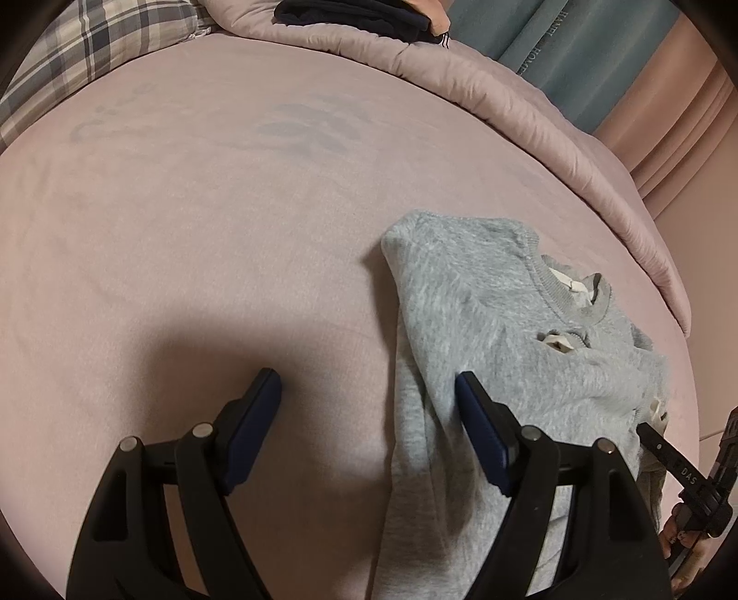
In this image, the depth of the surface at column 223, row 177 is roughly 14 cm.
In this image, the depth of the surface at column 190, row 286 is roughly 11 cm.
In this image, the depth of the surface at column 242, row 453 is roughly 7 cm.
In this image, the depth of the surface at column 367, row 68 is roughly 34 cm.
